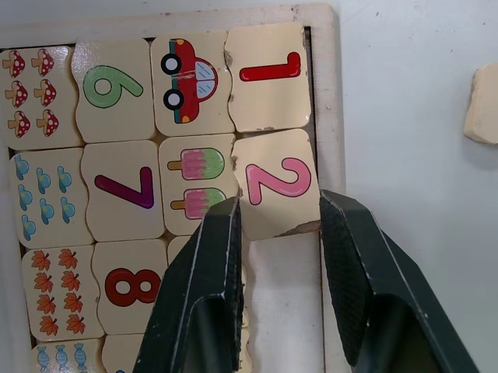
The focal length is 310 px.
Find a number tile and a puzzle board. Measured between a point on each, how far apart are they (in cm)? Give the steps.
Number tile: at (274, 167), depth ≈ 10.7 cm
Puzzle board: at (317, 17), depth ≈ 10.8 cm
Gap in the image plane ≈ 5.6 cm
Depth gap = 10.8 − 10.7 = 0.1 cm
Total distance = √(gap in the image plane² + depth gap²) = √(5.6² + 0.1²) = 5.6 cm
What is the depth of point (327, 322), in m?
0.12
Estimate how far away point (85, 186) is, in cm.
11.2
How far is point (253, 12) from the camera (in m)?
0.11
